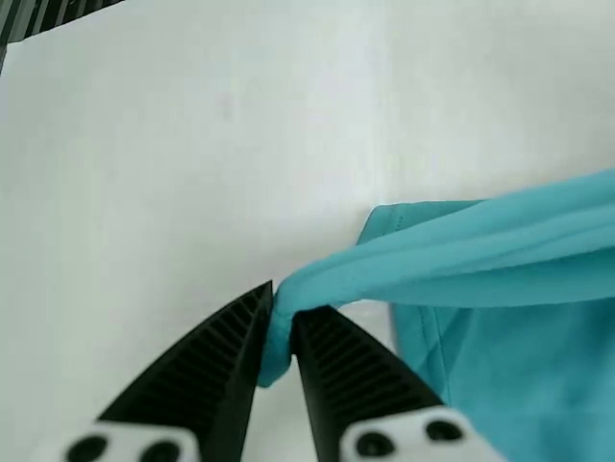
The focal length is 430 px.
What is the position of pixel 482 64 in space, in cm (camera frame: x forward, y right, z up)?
(25.9, 10.5, 9.9)

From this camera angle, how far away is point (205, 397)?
8.7 cm

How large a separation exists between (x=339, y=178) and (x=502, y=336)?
0.410ft

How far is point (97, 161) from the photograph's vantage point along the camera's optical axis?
14.04 inches

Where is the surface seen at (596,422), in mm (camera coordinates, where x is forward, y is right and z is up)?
(173, 116, -76)

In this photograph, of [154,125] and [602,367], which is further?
[154,125]

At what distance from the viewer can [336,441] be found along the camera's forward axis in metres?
0.08

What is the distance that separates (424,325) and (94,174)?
11.22 inches

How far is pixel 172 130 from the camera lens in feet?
1.09

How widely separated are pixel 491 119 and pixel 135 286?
249 mm

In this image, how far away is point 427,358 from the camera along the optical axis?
20.4 centimetres

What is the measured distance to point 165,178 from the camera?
0.32m

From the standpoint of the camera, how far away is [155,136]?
339 mm

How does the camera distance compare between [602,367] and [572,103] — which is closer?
[602,367]

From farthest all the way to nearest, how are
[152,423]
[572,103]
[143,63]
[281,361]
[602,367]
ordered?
[143,63] > [572,103] > [602,367] > [281,361] > [152,423]

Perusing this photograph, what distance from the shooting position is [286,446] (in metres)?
0.23

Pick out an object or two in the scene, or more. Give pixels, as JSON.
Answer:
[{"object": "teal shirt", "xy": [452, 261]}]

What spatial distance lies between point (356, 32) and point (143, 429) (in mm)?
291
